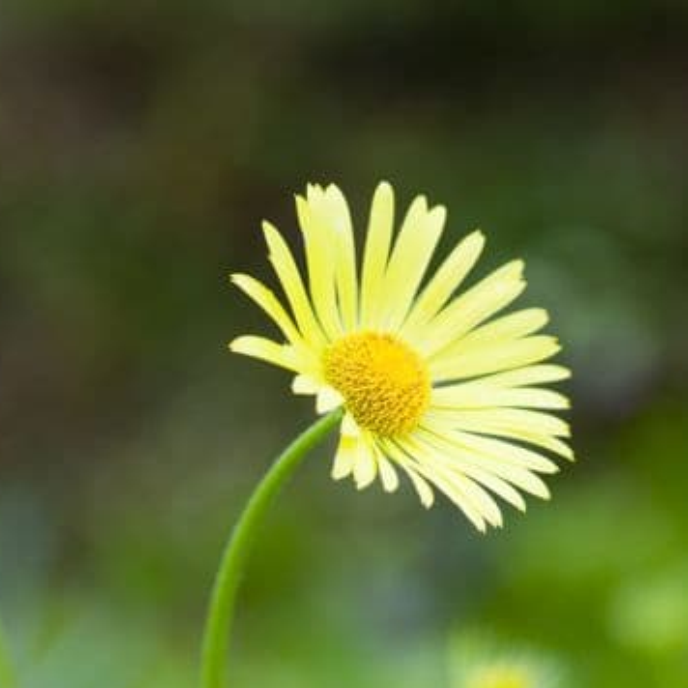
### How far does the yellow daisy flower located at (416, 354) extend at its longest?
A. 0.192 m
B. 0.051 m
C. 0.099 m
D. 0.027 m
B.

